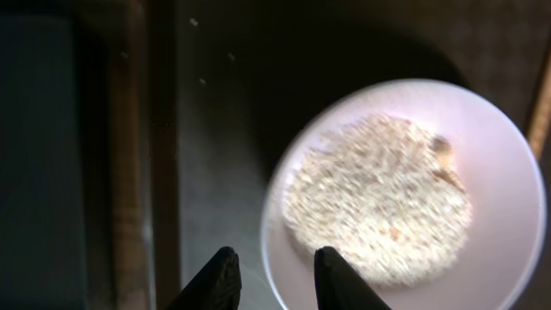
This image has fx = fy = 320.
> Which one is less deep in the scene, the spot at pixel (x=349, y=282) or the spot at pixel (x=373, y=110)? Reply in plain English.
That would be the spot at pixel (x=349, y=282).
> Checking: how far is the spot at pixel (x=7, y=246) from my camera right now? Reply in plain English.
About 16.2cm from the camera.
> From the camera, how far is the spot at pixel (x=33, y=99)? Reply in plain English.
The spot at pixel (x=33, y=99) sits about 15.2cm away.
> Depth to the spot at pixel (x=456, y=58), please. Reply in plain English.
The camera is 16.8cm from the spot at pixel (x=456, y=58).
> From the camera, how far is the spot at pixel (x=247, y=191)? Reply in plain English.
About 16.9cm.
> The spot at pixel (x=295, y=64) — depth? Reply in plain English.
Approximately 16.2cm.
